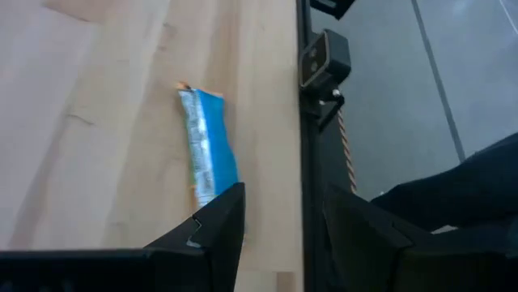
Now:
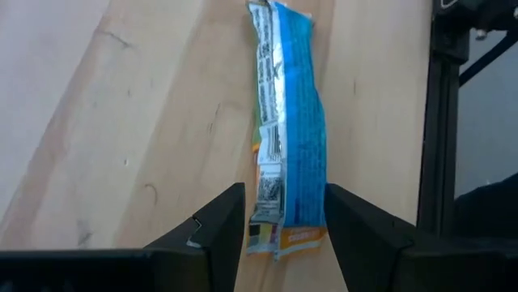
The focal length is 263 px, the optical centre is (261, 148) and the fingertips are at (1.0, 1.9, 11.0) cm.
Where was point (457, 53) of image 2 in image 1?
[315, 112]
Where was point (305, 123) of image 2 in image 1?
[224, 168]
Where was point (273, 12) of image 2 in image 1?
[196, 97]
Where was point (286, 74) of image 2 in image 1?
[209, 138]
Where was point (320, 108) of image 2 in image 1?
[233, 157]
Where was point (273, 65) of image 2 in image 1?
[200, 132]
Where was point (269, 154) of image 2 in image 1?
[204, 190]
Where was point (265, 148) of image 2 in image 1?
[200, 186]
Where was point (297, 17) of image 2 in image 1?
[213, 98]
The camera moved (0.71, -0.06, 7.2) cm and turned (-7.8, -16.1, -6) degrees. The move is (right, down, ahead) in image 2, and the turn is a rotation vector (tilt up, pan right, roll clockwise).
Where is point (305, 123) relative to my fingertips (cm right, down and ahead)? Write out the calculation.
Same point in image 1: (224, 168)
Lens distortion: small
Without the rotation = (224, 168) rotated by (7.8, 16.1, 6) degrees = (298, 132)
Shift in y = 132 - 123 = 9 px, too small to triangulate
Estimated depth ≈ 12.3 cm
Right of the camera = (x - centre x) * depth / focal length = (305 - 261) * 12.3 / 263 = 2.1 cm
Down from the camera = (y - centre y) * depth / focal length = (123 - 148) * 12.3 / 263 = -1.2 cm
From the fingertips = (right, down, depth) - fingertips = (2.1, -1.2, 12.3) - (1.0, 1.9, 11.0) = (1.1, -3.1, 1.3) cm
Between the fingers? no
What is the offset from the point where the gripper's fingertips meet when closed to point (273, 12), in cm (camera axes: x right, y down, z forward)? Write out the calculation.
Same point in image 1: (196, 97)
Lens distortion: small
Without the rotation = (196, 97) rotated by (7.8, 16.1, 6) degrees = (278, 58)
Shift in y = 58 - 12 = 46 px
Pixels from centre = 58 - 148 = -90 px
Depth = (focal length * move down - pixels from centre * move ahead) / shift = (263 * (-0.06) - (-90) * 7.2) / 46 = (-15.78 - (-648)) / 46 = 632.22 / 46 = 13.7 cm
Right of the camera = (x - centre x) * depth / focal length = (273 - 261) * 13.7 / 263 = 0.6 cm
Down from the camera = (y - centre y) * depth / focal length = (12 - 148) * 13.7 / 263 = -7.1 cm
From the fingertips = (right, down, depth) - fingertips = (0.6, -7.1, 13.7) - (1.0, 1.9, 11.0) = (-0.4, -9.0, 2.7) cm
Between the fingers? no
